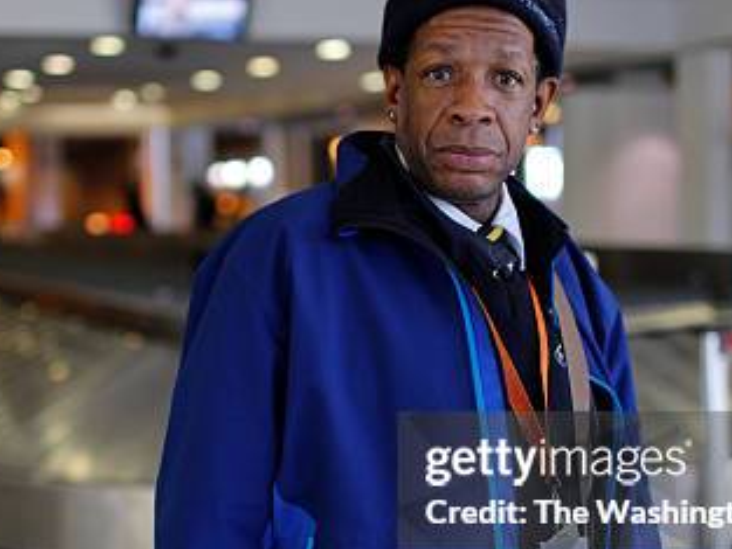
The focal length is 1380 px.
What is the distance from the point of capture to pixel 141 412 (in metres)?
6.50

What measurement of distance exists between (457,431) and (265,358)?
227 mm

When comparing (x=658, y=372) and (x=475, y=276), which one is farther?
(x=658, y=372)

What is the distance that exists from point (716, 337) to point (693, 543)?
9.10ft

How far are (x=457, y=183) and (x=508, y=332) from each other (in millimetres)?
184

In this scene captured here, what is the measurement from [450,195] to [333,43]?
509 inches

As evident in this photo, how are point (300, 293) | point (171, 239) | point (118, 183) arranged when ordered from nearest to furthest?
point (300, 293)
point (171, 239)
point (118, 183)

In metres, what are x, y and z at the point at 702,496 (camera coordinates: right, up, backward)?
(0.60, -0.40, -2.52)

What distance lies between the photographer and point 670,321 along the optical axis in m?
9.12

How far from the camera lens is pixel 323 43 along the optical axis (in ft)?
45.7

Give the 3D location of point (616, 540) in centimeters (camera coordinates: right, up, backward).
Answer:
(32, -34, -178)

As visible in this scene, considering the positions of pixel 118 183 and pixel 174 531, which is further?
pixel 118 183

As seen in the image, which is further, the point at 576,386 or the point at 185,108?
the point at 185,108

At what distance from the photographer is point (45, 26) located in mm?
11877

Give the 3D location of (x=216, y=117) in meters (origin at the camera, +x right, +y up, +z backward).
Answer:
(-3.05, 3.19, -28.14)

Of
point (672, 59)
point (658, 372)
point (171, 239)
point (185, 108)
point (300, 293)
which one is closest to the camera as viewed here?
point (300, 293)

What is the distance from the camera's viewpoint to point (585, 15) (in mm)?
14322

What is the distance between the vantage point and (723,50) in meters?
15.1

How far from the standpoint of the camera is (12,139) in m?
32.3

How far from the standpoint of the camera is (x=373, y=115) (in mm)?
25547

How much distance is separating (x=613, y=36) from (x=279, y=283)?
13.5 meters

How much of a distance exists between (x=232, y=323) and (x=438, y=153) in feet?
1.02

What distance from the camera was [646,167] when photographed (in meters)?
17.1
